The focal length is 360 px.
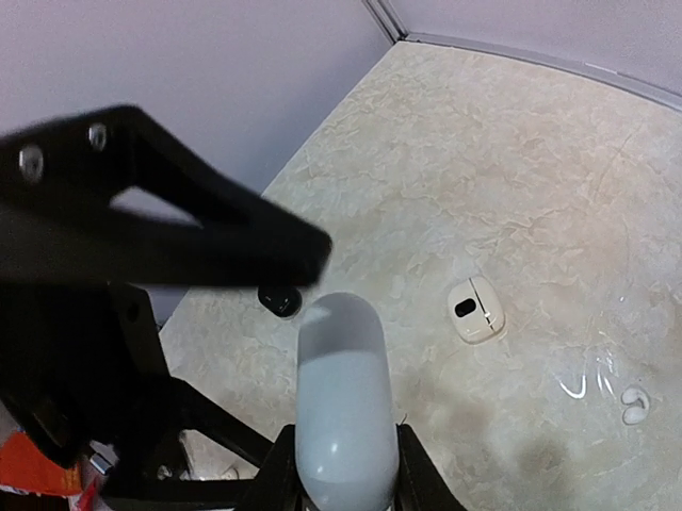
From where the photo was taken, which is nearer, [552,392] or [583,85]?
[552,392]

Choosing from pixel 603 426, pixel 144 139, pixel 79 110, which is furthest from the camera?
pixel 79 110

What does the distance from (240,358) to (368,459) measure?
1.362ft

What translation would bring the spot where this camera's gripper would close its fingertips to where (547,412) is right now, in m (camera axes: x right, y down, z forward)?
(0.159, 0.071, 0.142)

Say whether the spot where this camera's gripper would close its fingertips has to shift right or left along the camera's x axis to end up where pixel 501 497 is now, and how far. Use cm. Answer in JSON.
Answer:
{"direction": "right", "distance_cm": 12.4}

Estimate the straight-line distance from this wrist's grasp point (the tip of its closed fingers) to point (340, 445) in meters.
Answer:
0.03

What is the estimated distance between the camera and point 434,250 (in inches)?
14.10

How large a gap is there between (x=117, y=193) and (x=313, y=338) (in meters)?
0.06

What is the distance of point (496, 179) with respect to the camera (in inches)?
13.75

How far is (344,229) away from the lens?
439 millimetres

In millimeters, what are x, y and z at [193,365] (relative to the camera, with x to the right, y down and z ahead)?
(-224, 168, 498)

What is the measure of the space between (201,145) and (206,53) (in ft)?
0.48

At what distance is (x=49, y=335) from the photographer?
0.271 ft

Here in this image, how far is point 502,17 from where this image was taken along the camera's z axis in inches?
15.35

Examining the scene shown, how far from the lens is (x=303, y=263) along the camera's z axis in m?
0.06

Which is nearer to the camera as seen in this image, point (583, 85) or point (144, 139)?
point (144, 139)

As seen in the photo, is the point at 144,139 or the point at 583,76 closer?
the point at 144,139

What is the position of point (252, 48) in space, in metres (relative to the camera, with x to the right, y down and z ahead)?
(-0.141, -0.321, 0.494)

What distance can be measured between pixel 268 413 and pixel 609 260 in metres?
0.38

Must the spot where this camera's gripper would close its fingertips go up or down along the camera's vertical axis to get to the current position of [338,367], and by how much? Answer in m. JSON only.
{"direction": "up", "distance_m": 0.026}

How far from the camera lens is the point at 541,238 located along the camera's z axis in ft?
0.97

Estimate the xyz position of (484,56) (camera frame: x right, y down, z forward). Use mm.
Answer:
(198, -276, 431)

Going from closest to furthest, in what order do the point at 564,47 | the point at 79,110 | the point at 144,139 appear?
the point at 144,139, the point at 564,47, the point at 79,110

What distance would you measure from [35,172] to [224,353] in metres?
0.45

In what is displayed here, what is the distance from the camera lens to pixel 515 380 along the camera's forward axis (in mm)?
261

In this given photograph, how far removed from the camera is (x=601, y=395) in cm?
21.5

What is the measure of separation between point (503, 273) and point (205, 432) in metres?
0.27
